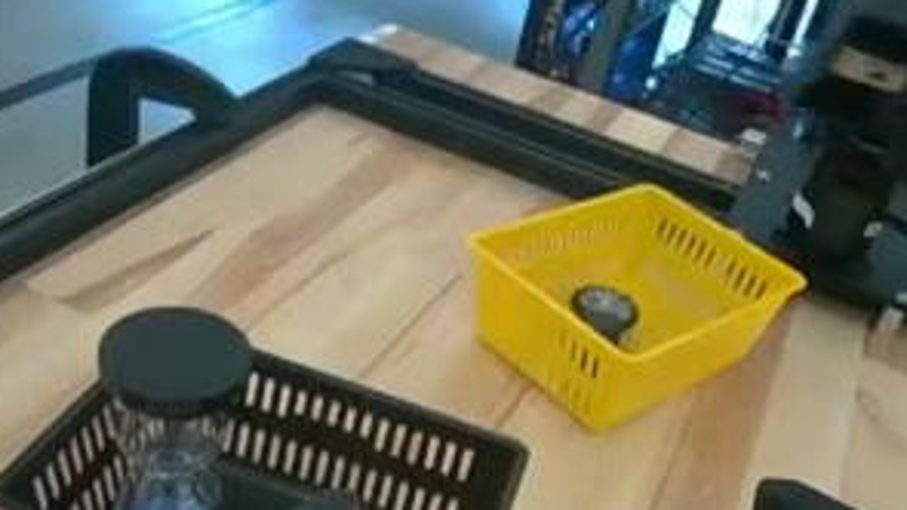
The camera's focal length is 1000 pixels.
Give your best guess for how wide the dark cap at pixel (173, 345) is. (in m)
~0.04 meters
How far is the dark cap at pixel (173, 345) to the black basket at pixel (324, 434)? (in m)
~0.10 meters
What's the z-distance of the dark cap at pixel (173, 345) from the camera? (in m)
~0.31 meters
